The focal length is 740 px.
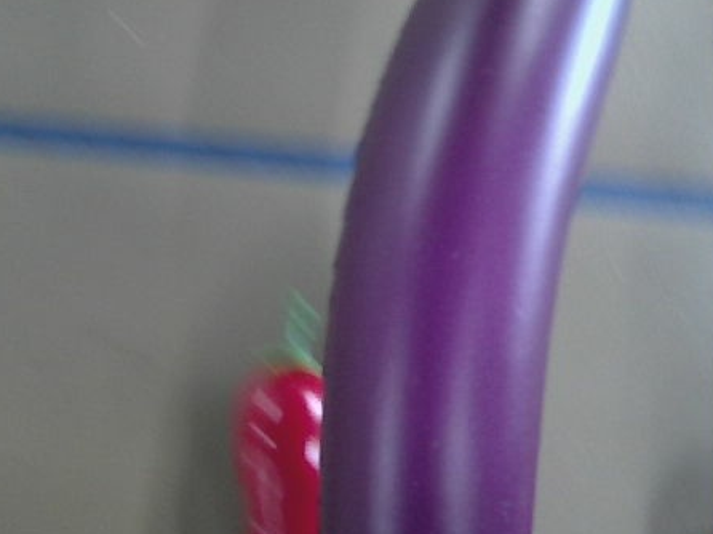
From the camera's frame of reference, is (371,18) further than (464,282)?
Yes

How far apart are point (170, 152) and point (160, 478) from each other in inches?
4.29

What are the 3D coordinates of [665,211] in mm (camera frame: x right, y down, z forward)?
(107, -19, 257)

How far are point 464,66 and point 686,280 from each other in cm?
19.4

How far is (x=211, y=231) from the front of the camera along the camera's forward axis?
0.251m

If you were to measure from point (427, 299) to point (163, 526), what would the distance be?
18.8 cm

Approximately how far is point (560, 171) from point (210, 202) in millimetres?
173

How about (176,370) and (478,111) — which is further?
(176,370)

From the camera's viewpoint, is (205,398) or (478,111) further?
(205,398)

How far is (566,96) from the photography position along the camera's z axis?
9.6cm

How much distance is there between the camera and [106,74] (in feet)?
0.830

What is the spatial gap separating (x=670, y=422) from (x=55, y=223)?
0.220 metres

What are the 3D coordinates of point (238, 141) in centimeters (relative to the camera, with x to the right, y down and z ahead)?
(-4.0, -4.3, 25.3)

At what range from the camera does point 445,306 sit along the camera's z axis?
3.62 inches

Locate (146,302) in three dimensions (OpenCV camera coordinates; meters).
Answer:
(-0.070, 0.012, 0.249)

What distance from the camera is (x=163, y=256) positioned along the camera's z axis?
9.86 inches

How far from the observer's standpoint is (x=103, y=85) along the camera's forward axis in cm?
25.3

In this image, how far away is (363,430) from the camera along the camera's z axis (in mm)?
95

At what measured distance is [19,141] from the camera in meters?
0.251

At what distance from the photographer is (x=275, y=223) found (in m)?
0.253

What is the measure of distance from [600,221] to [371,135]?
6.91 inches
